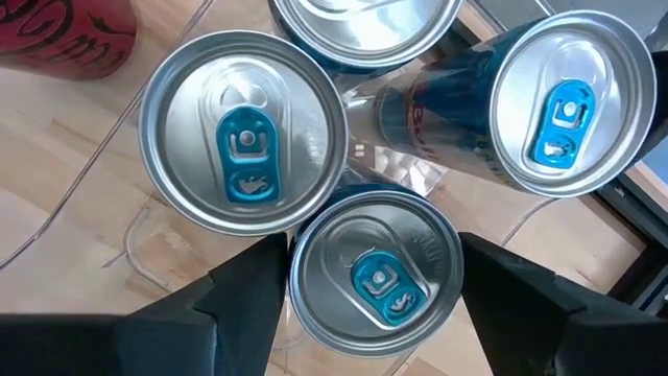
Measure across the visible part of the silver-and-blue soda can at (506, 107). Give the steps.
Physical span ≈ 4.8 cm
Opposite edges: (482, 44), (539, 194)
Span in the image = √((539 - 482)² + (194 - 44)²) = 160 px
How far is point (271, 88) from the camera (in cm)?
8.3
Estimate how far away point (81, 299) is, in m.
0.225
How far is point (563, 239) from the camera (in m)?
0.261
